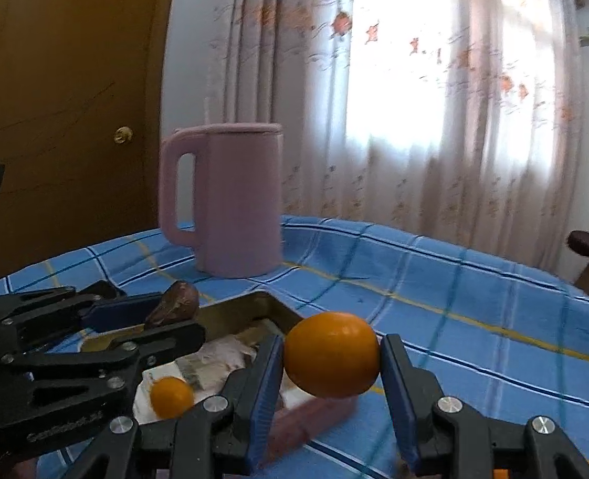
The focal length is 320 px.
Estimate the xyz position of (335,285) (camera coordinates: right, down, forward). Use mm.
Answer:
(56, 63, 433)

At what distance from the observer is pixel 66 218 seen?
91.5 cm

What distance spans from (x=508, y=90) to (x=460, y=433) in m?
1.834

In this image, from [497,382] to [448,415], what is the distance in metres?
0.252

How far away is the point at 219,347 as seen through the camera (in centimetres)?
30.4

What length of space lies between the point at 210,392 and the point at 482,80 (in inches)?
62.82

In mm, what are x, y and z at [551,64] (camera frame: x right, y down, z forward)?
(1572, -1163, 1318)

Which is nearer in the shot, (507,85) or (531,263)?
(507,85)

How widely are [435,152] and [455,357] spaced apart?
4.044 ft

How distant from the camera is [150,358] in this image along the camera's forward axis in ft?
0.440

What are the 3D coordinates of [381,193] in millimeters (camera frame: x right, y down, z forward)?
(352, -189, 1269)

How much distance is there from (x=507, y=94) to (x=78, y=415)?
1.882m

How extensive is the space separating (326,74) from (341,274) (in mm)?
856

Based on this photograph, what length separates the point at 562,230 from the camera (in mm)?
1751

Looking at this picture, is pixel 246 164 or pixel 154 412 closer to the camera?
pixel 154 412

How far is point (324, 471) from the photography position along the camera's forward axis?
0.579 ft

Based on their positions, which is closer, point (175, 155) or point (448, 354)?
point (448, 354)

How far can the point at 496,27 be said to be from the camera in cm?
111.1

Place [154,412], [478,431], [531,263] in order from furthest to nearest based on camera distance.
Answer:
1. [531,263]
2. [154,412]
3. [478,431]

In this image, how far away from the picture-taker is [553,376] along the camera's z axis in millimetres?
232

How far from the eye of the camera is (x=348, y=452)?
0.191m

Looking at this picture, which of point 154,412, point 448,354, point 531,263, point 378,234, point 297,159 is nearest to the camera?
point 154,412

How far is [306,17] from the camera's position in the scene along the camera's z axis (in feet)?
3.031
